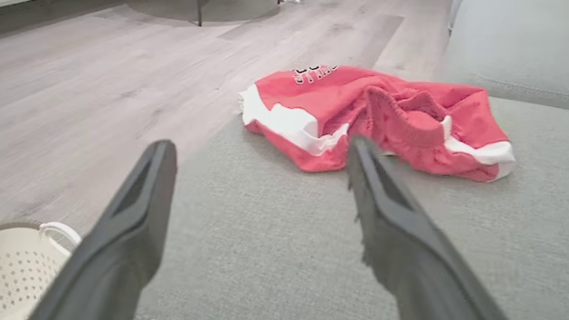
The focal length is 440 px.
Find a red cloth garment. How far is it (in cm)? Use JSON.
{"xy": [313, 106], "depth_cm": 44.2}
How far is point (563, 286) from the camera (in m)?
0.286
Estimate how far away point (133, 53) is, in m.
1.795
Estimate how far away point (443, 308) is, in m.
0.063
